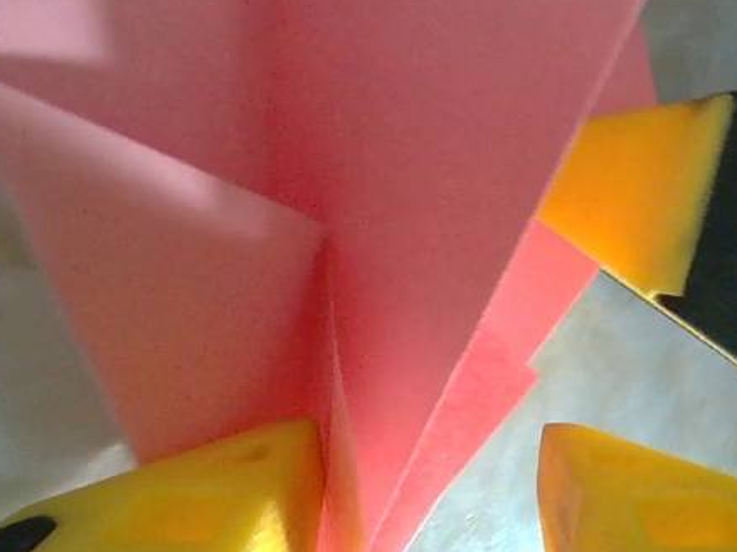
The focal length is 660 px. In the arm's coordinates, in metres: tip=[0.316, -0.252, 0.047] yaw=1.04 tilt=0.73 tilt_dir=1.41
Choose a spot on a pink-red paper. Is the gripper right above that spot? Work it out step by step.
Pink-red paper: at (281, 56)
Spot straight below the gripper: (317, 375)
Gap right in the picture ~ -0.009 m
Gap up in the picture ~ 0.055 m
Picture right, in the arm's axes = (cos(yaw), sin(yaw)) = (cos(1.04), sin(1.04)) = (0.506, 0.862)
Picture up, in the arm's axes = (-sin(yaw), cos(yaw)) = (-0.862, 0.506)
Move = gap right * picture right + gap up * picture up = -0.009 * (0.506, 0.862) + 0.055 * (-0.862, 0.506) = (-0.052, 0.020) m
Target = tip + move = (0.316, -0.252) + (-0.052, 0.020) = (0.264, -0.232) m
Distance to move = sqrt((-0.052)**2 + 0.020**2) = 0.056 m
Lined up (within 0.02 m)? 0.056 >= 0.02, so no
